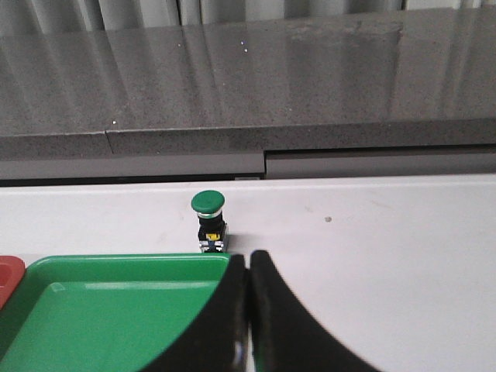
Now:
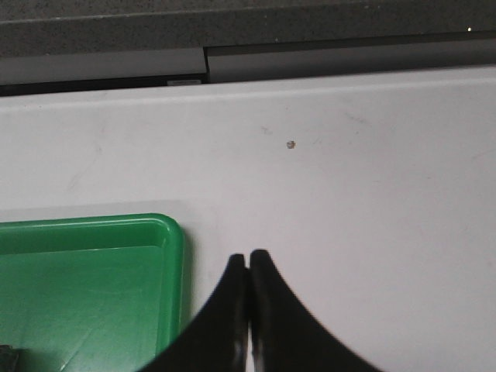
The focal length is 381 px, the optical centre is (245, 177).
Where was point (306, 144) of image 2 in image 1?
[340, 219]
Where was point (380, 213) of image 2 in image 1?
[401, 270]
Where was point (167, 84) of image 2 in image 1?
[234, 179]
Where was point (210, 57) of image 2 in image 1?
[268, 160]
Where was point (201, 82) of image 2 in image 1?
[260, 178]
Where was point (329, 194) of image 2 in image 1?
[359, 255]
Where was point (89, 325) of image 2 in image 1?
[165, 333]
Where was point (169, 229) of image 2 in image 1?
hidden
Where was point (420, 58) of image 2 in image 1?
[430, 167]
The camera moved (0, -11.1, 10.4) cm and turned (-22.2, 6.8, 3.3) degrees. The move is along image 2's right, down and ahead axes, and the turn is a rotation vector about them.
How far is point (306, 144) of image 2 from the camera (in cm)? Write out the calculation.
Match in image 1: (340, 219)
Lens distortion: small
With the camera's turn undone = (340, 219) rotated by (22.2, -6.8, -3.3) degrees = (293, 65)
Parallax in y = 65 − 144 = -79 px
Pixels from centre = 65 − 177 = -112 px
Depth = (focal length × move down − pixels from centre × move ahead) ÷ parallax = (381 × (-11.1) − (-112) × 10.4) ÷ (-79) = (-4229.1 − (-1164.8)) ÷ (-79) = -3064.3 ÷ (-79) = 38.8 cm
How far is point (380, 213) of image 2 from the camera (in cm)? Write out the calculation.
Match in image 1: (401, 270)
Lens distortion: small
With the camera's turn undone = (401, 270) rotated by (22.2, -6.8, -3.3) degrees = (349, 112)
Parallax in y = 112 − 213 = -101 px
Pixels from centre = 112 − 177 = -65 px
Depth = (focal length × move down − pixels from centre × move ahead) ÷ parallax = (381 × (-11.1) − (-65) × 10.4) ÷ (-101) = (-4229.1 − (-676)) ÷ (-101) = -3553.1 ÷ (-101) = 35.2 cm
